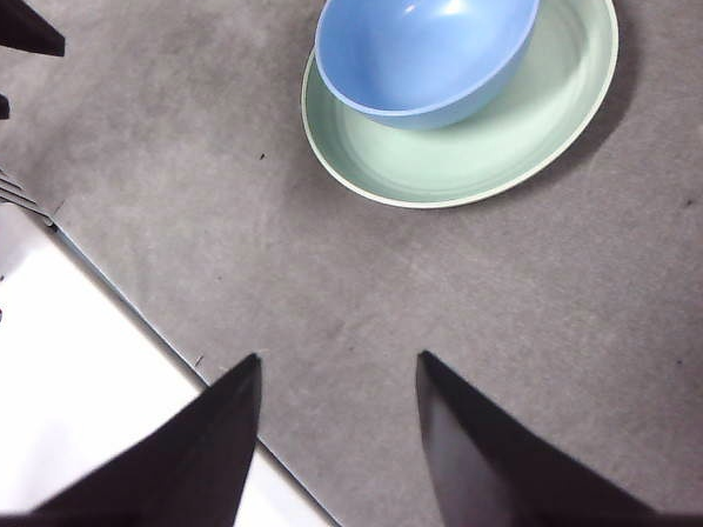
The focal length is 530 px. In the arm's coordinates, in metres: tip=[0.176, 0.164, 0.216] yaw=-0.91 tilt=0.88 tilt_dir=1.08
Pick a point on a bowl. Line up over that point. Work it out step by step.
Bowl: at (426, 32)
Where the gripper would land: (493, 431)
Error right in the image ≈ -0.013 m
Error up in the image ≈ 0.260 m
Image right, in the arm's axes = (cos(yaw), sin(yaw)) = (cos(-0.91), sin(-0.91)) = (0.614, -0.790)
Image up, in the arm's axes = (-sin(yaw), cos(yaw)) = (0.790, 0.614)
Move = error right × image right + error up × image up = -0.013 × (0.614, -0.790) + 0.260 × (0.790, 0.614) = (0.197, 0.170) m
New position = tip + move = (0.176, 0.164) + (0.197, 0.170) = (0.373, 0.334) m
Distance to move = √(0.197² + 0.170²) = 0.260 m
Lined up before the move (within 0.02 m)? 0.260 ≥ 0.02, so no
